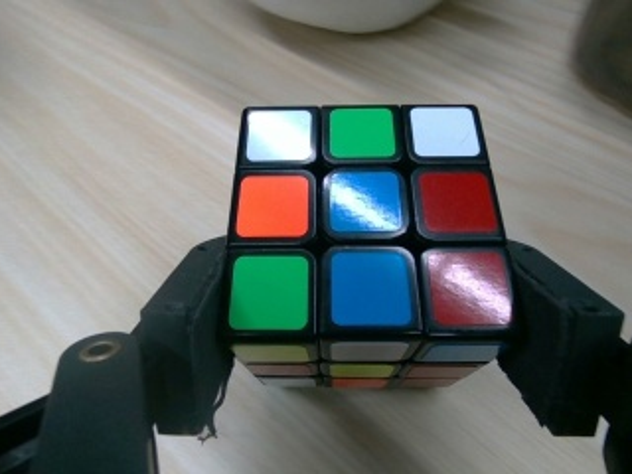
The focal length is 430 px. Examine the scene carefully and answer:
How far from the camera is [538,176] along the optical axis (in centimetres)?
16.4

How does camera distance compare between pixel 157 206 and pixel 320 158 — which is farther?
pixel 157 206

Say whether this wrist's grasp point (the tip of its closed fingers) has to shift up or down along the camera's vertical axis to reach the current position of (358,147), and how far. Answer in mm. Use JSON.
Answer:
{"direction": "up", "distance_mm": 24}

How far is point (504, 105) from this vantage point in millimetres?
181

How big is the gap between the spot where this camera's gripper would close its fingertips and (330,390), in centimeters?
4.6

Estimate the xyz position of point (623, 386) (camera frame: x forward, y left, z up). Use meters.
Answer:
(0.061, -0.044, -0.022)

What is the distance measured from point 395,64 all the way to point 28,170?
0.168 metres

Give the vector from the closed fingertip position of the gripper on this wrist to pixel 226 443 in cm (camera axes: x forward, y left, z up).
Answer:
(1.6, 3.8, -5.5)

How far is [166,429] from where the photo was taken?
0.067m

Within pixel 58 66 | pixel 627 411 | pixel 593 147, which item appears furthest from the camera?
pixel 58 66

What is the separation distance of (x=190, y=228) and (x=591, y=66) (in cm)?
18.7

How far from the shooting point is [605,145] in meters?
0.168

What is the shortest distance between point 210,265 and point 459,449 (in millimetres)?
95

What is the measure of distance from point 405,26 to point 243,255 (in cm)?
18.0

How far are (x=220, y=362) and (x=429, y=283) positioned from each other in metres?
0.038

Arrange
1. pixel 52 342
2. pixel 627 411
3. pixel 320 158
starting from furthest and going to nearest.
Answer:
1. pixel 52 342
2. pixel 320 158
3. pixel 627 411

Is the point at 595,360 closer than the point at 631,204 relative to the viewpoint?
Yes

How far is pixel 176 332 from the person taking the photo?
0.061 metres

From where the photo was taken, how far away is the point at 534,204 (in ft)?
0.518

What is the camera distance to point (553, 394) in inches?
2.56

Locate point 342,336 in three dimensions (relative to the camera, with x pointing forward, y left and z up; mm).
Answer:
(69, -4, -16)

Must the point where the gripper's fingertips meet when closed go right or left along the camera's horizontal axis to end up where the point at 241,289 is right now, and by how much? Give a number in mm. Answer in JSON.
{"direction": "left", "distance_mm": 23}

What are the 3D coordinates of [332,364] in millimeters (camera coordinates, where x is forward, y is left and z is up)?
(85, -3, -25)

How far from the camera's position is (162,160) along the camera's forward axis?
180 millimetres

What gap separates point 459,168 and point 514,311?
2.8cm

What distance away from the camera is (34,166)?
7.23 inches
